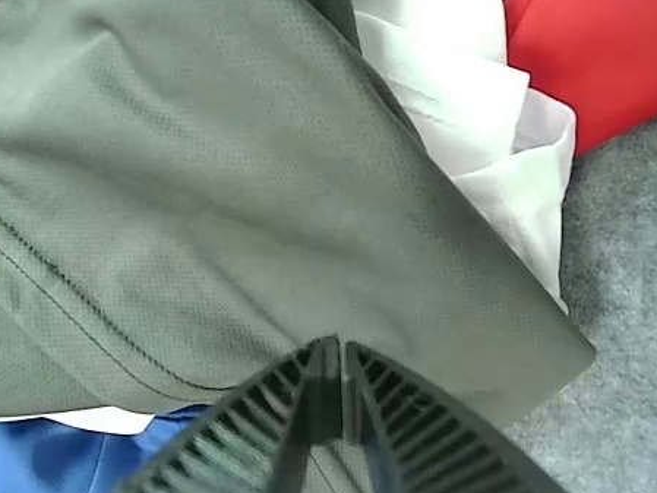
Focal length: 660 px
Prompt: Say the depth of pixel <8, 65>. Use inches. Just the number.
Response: 8.6

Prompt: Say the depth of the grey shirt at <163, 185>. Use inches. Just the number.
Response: 7.3

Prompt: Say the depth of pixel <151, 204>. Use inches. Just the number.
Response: 7.6

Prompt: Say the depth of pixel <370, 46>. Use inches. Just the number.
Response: 6.8

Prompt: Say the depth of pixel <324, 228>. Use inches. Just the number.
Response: 6.6

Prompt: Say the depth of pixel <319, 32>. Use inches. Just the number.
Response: 5.8

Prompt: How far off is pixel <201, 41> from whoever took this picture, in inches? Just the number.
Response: 6.4

